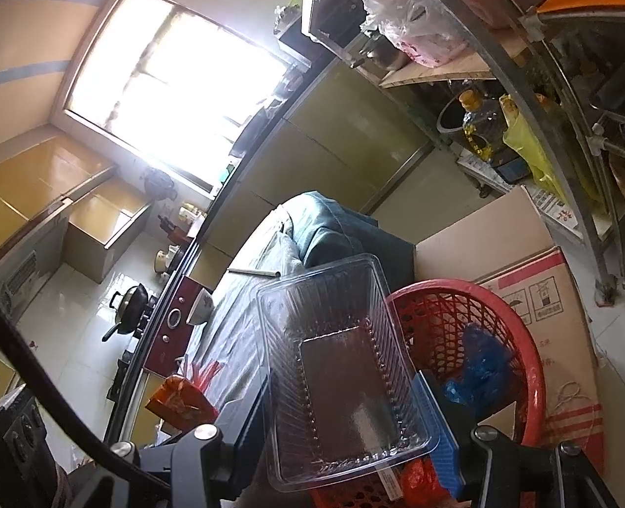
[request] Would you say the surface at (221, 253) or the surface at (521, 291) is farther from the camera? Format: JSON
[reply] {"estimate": "surface at (221, 253)"}
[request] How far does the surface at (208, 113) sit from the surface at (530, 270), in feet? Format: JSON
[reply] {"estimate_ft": 7.3}
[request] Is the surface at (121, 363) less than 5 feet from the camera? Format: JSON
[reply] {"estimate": true}
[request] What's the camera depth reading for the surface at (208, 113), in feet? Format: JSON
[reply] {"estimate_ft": 6.5}
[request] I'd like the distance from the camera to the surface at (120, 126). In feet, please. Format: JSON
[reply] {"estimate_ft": 6.2}
